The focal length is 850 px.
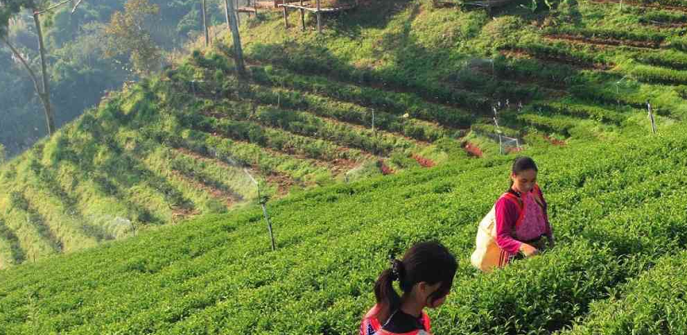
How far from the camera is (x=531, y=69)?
2873 cm

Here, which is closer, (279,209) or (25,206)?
(279,209)

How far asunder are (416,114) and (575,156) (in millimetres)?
13091

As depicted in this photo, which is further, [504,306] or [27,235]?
[27,235]

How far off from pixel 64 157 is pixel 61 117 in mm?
36571

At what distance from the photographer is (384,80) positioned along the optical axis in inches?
1285

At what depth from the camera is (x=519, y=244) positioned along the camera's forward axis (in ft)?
24.3

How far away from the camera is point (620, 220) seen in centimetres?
864

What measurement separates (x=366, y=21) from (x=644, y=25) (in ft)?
44.6

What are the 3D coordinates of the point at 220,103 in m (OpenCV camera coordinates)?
(-5.17, -2.76, 37.55)

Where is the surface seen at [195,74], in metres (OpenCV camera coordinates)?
(-6.80, -4.38, 41.00)

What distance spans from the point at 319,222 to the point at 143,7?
45331 mm

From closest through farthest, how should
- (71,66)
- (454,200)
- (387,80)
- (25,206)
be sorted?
(454,200)
(387,80)
(25,206)
(71,66)

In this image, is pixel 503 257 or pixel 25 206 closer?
pixel 503 257

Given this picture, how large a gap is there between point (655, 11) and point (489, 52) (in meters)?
6.05

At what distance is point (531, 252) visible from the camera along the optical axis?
737 centimetres

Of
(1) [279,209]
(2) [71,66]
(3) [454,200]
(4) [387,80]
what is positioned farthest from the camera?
(2) [71,66]

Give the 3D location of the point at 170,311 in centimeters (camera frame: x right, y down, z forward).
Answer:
(-235, 198, 1220)

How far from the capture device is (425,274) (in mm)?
4212

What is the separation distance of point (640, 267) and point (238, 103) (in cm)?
3042

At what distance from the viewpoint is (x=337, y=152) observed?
29814 mm

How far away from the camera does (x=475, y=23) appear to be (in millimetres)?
33069

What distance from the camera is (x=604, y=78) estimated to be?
86.8ft
